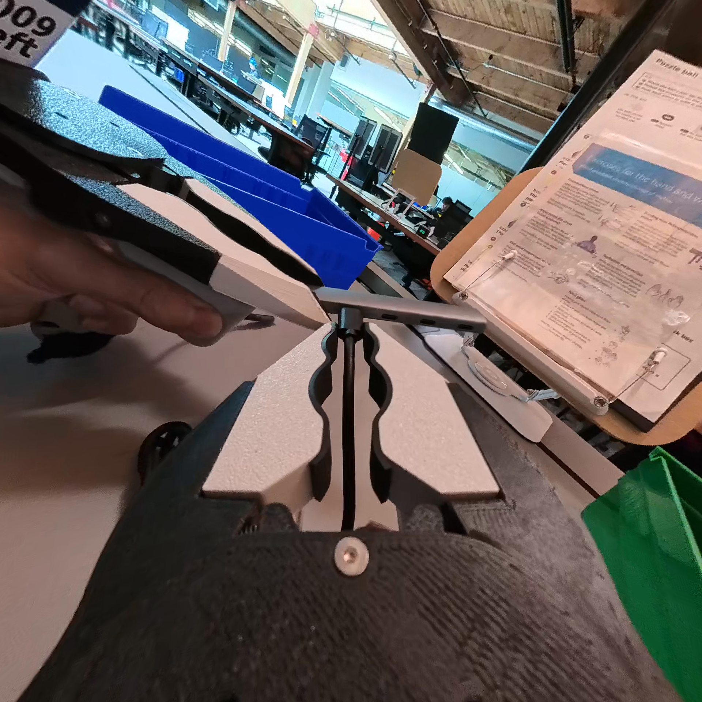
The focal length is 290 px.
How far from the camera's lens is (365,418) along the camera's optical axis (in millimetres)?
273

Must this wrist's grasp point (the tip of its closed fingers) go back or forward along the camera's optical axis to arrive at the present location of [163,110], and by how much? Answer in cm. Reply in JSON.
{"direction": "forward", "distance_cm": 64.6}

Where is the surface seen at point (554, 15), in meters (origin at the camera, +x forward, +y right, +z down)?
(3.739, 2.588, -4.259)

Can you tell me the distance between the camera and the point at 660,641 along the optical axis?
0.139 m

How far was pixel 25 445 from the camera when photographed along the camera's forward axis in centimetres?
13.7

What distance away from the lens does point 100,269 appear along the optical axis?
0.118m

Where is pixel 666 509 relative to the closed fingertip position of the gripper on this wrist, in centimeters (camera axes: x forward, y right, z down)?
(5.6, 22.4, 12.7)

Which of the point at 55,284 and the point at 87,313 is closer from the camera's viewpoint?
the point at 55,284

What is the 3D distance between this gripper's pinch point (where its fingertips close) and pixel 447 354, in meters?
0.379

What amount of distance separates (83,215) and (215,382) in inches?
5.51

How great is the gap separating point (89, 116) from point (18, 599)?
0.616 ft

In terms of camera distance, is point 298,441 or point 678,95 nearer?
point 298,441

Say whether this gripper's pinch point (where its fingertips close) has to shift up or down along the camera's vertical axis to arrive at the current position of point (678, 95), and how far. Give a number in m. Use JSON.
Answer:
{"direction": "up", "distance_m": 0.326}

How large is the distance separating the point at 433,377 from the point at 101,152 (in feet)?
0.469

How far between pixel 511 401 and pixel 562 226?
0.857ft

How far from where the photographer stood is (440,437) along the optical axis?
76 millimetres

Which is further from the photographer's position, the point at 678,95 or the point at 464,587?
the point at 678,95

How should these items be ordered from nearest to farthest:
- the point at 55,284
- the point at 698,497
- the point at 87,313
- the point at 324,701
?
the point at 324,701 → the point at 55,284 → the point at 87,313 → the point at 698,497

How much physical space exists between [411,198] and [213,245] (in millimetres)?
2070

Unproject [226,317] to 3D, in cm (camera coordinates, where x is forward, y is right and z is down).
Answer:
(14.5, -6.1, -1.7)

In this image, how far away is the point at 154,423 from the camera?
17.5 cm

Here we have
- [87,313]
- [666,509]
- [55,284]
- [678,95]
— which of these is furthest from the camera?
[678,95]

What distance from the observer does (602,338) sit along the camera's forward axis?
343 millimetres

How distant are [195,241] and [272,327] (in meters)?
0.201

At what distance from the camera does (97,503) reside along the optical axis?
0.442 ft

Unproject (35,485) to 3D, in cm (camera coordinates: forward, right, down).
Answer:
(12.9, -13.8, 5.9)

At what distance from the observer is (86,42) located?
105.3 cm
